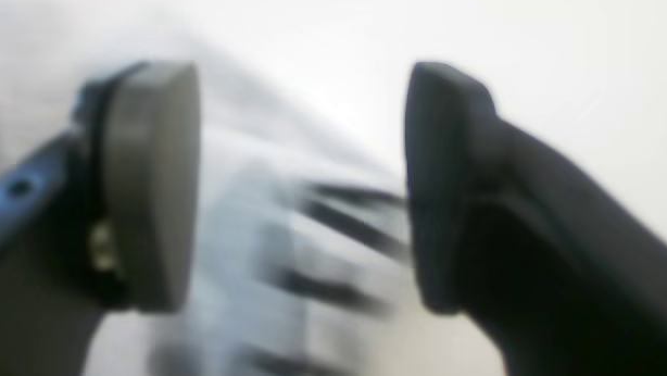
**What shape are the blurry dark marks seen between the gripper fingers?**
They are elongated, like short bars.

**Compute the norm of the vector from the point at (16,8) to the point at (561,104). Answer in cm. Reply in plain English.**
I get 27.1 centimetres.

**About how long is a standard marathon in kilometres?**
A standard marathon is about 42.2 kilometres long.

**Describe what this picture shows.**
Two dark gripper fingers are held apart over a bright, very blurry scene with a pale-grey shape and several dark bars.

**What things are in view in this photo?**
Two gripper fingers, a blurry pale-grey shape, dark bars, a white surface

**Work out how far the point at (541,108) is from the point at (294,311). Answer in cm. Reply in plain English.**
My estimate is 12.5 centimetres.

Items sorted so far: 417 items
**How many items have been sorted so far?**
So far, 417 items have been sorted.

